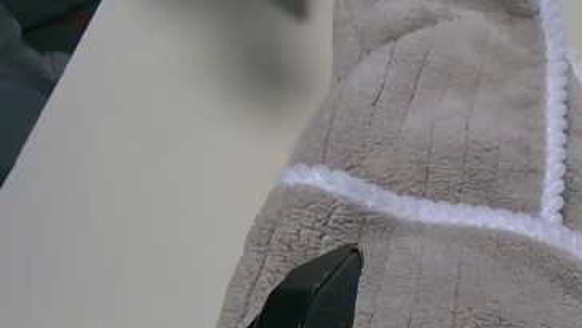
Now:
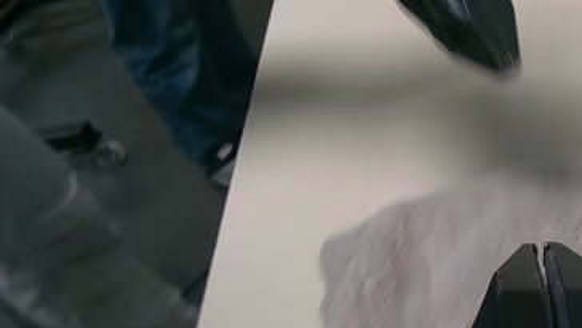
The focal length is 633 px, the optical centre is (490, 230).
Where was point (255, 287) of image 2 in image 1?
[116, 23]
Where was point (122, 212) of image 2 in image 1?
out of view
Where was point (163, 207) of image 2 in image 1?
out of view
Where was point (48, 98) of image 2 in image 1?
out of view
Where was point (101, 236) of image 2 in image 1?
out of view
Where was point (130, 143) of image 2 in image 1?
out of view
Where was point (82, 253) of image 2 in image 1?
out of view
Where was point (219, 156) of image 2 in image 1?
out of view
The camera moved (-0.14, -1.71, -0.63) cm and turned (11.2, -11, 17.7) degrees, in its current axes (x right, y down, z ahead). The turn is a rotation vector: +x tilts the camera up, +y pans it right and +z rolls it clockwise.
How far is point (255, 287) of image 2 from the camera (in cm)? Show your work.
Same point in image 1: (116, 23)
Lens distortion: small
Without the rotation = (116, 23) rotated by (-11.2, 11, -17.7) degrees = (250, 254)
Parallax in y = 254 - 287 = -33 px
Pixels from centre = 254 - 230 = 24 px
Depth = (focal length * move down - pixels from centre * move ahead) / parallax = (633 * (-1.71) - 24 * (-0.63)) / (-33) = (-1082.43 - (-15.12)) / (-33) = -1067.31 / (-33) = 32.3 cm
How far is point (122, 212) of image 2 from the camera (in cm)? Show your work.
Same point in image 1: out of view, so can't triangulate
Depth ~ 150.2 cm
